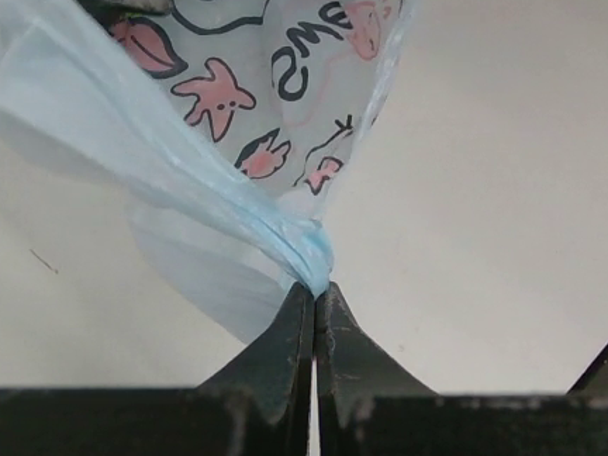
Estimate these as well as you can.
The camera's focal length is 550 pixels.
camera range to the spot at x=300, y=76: 35.5 cm.
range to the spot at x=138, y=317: 36.6 cm.
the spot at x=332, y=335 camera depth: 10.7 cm.
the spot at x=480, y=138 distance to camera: 35.7 cm.
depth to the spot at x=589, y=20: 35.7 cm.
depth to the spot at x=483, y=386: 34.1 cm.
